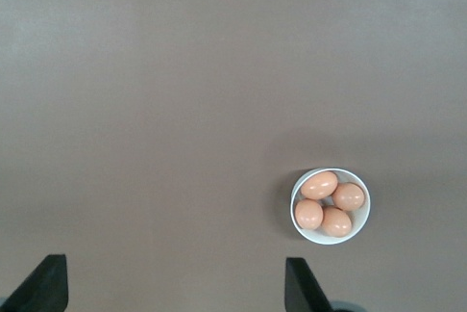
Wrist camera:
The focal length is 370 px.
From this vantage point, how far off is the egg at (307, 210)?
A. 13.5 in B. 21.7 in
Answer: B
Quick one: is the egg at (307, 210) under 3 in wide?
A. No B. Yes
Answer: B
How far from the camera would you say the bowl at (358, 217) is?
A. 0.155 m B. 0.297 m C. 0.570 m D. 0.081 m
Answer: C
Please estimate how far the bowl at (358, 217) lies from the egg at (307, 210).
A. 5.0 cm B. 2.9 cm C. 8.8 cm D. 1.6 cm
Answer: C
